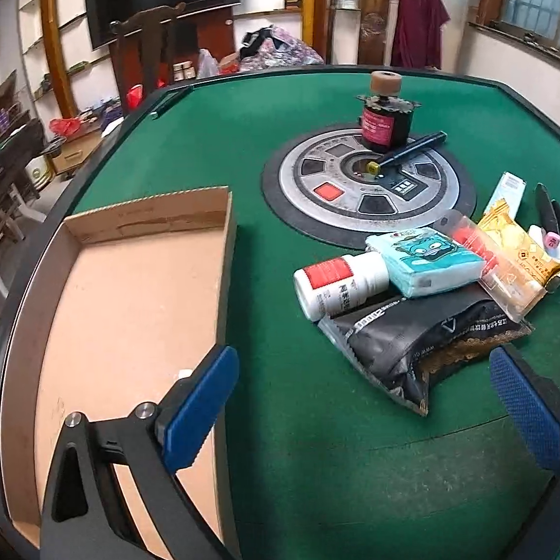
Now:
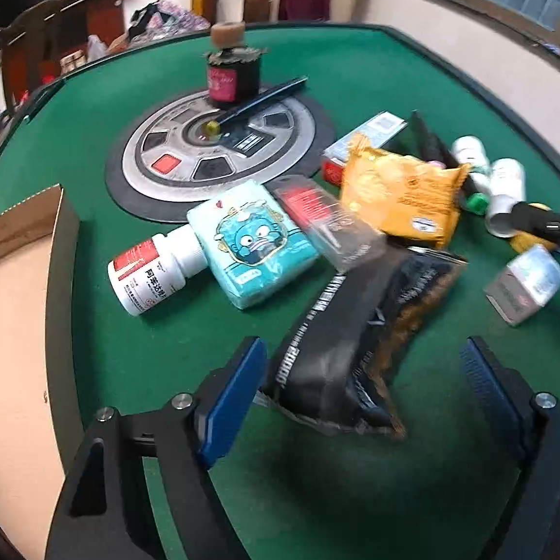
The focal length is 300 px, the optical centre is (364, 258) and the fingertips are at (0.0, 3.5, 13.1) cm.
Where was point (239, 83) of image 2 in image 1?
[395, 130]
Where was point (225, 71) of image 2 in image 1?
[383, 117]
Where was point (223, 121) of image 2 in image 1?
[382, 163]
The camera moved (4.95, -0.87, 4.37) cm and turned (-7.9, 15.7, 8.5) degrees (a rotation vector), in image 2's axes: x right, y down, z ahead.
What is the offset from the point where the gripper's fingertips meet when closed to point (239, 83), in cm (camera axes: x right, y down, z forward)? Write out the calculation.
In image 1: (395, 130)
Lens distortion: too large to triangulate
Depth ~ 23.6 cm
Right of the camera ~ -12.1 cm
Down from the camera ~ -17.0 cm
Offset = (right, down, depth) - fingertips = (-12.1, -17.0, 23.6) - (0.0, 3.5, 13.1) = (-12.1, -20.5, 10.5) cm
Would the fingertips close on that exact spot? no
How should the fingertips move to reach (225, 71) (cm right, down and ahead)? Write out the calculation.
In image 1: (383, 117)
Lens distortion: too large to triangulate
Depth ~ 22.2 cm
Right of the camera ~ -13.1 cm
Down from the camera ~ -17.7 cm
Offset = (right, down, depth) - fingertips = (-13.1, -17.7, 22.2) - (0.0, 3.5, 13.1) = (-13.1, -21.2, 9.1) cm
Would the fingertips close on that exact spot? no
